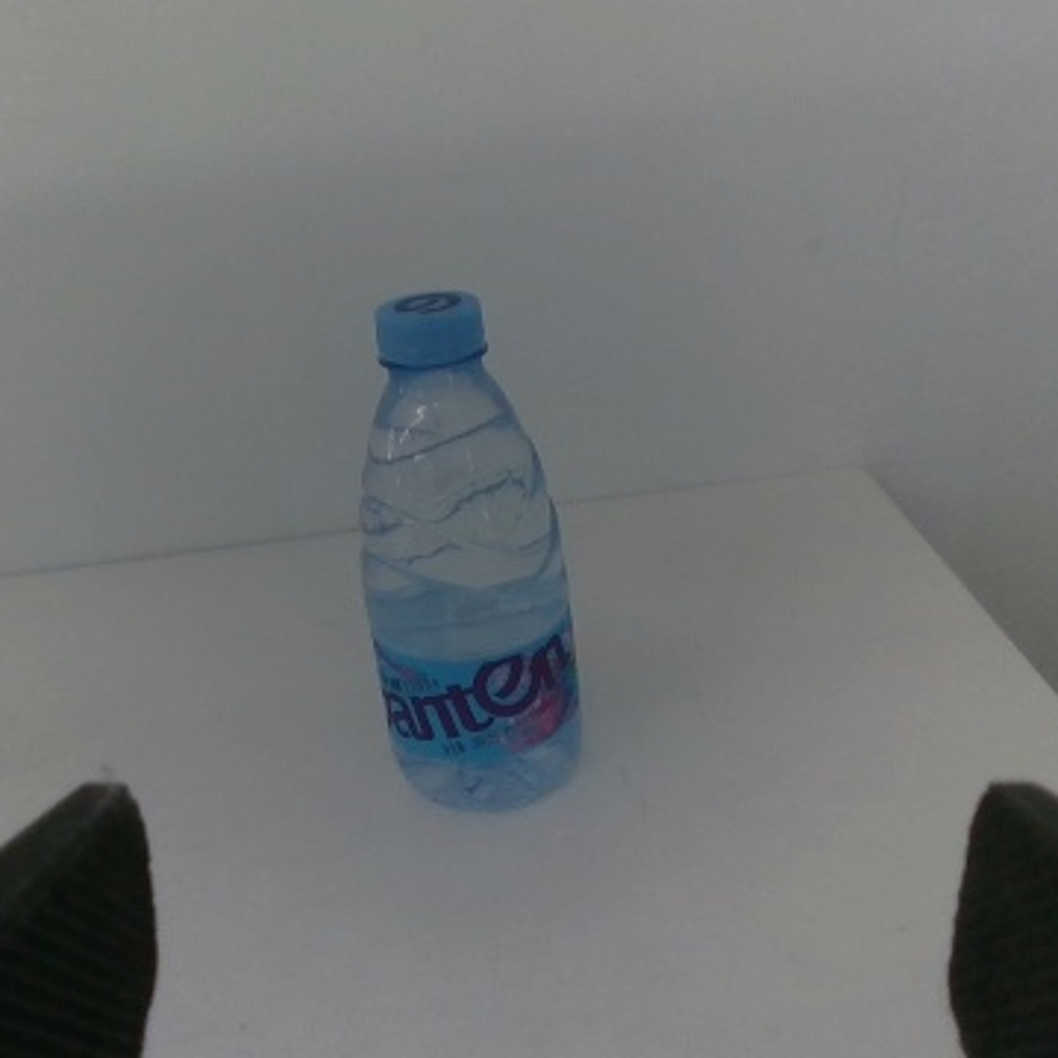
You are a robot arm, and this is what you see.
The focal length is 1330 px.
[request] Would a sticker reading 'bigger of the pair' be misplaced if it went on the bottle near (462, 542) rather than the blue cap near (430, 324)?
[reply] no
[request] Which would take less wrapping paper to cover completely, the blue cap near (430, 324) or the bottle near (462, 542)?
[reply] the blue cap
